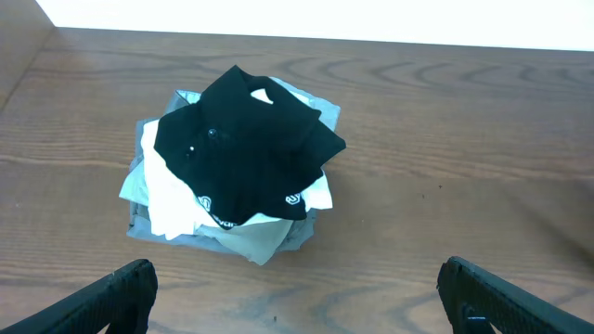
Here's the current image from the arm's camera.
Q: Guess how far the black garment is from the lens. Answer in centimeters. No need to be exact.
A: 37 centimeters
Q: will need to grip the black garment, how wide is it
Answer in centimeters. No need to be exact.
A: 19 centimeters
